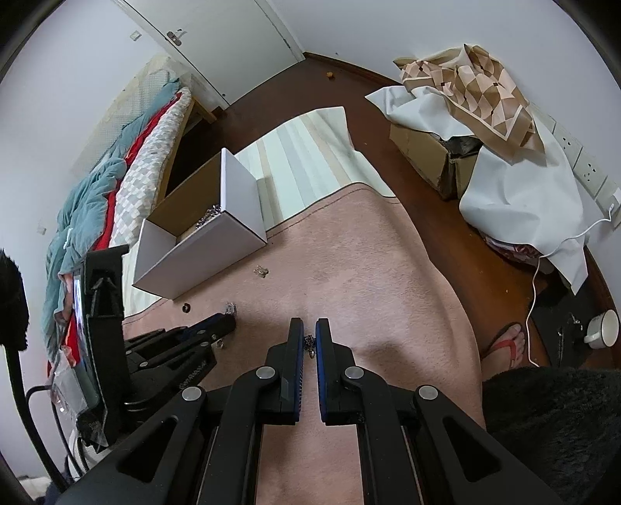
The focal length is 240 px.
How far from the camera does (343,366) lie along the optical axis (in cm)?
8.2

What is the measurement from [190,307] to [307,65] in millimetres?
2195

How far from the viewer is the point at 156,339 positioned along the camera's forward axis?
0.586 feet

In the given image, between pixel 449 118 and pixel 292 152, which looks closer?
pixel 292 152

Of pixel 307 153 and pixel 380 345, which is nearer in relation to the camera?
pixel 380 345

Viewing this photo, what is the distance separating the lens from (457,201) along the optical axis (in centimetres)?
61.1

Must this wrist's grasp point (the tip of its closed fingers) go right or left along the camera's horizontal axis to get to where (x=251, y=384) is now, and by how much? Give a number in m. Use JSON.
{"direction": "left", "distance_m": 0.020}

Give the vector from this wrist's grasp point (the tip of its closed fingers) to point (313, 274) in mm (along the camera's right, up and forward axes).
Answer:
(4, 27, 91)

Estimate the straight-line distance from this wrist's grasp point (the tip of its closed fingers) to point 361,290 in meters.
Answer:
0.079

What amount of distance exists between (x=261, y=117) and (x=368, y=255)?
1.594m

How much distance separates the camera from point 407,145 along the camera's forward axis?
61.9cm

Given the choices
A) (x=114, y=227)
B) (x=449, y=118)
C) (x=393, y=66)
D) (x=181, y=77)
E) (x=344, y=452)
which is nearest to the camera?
(x=344, y=452)

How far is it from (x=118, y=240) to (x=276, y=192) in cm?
55.2

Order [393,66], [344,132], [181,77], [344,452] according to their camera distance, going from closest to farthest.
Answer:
1. [344,452]
2. [344,132]
3. [393,66]
4. [181,77]

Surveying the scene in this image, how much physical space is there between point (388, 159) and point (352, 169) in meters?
0.652

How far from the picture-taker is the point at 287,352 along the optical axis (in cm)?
8.9

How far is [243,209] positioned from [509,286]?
0.643m

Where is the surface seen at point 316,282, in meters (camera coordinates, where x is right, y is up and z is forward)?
(0.007, -0.016, 0.216)

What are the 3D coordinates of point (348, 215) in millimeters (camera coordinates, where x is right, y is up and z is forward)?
(39, 47, 228)

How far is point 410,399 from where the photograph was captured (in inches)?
2.53

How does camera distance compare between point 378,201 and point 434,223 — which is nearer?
point 378,201

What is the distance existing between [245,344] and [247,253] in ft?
0.328

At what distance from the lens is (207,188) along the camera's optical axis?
305mm

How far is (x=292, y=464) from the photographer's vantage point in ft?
0.508

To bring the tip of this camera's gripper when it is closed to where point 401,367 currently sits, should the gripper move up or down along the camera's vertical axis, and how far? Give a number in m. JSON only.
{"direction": "down", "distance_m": 0.040}

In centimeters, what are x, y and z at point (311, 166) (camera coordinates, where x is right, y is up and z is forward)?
(0.4, 12.1, 28.1)

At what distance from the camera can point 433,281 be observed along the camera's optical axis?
0.183m
